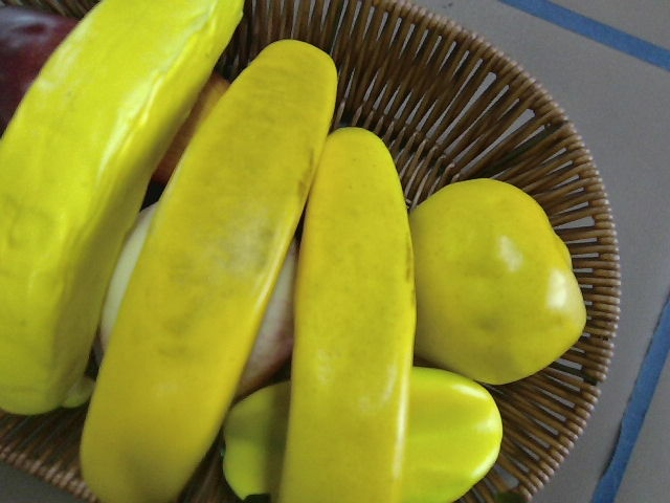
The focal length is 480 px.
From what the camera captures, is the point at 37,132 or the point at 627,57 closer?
the point at 37,132

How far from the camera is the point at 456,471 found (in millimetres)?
162

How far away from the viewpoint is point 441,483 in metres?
0.160

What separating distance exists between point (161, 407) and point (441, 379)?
9.3 cm

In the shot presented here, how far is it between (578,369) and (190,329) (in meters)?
0.157

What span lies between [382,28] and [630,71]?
0.434ft

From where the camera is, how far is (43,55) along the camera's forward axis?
0.178 m

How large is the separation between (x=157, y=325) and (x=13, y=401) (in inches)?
2.44

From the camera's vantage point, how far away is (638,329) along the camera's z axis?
23.2 cm

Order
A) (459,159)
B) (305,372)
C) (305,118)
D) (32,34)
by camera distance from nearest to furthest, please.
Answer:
(305,372), (305,118), (32,34), (459,159)

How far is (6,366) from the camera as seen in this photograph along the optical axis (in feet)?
0.445

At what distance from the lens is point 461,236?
6.50 inches

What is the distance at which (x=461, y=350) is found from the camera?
6.47 inches

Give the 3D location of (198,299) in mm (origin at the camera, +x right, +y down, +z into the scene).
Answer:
(-35, 13, 124)

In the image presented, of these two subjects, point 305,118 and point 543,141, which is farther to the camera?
point 543,141

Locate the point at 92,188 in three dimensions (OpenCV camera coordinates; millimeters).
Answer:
(-66, -17, 131)

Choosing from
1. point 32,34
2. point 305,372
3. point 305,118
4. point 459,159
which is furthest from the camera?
point 459,159

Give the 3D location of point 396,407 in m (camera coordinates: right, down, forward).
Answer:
(0.016, 0.041, 0.126)

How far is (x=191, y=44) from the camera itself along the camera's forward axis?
15.5 cm

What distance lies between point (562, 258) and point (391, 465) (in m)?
0.093

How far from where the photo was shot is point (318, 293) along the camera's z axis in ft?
0.445

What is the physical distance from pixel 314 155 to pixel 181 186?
0.138ft

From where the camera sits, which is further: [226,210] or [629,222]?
[629,222]
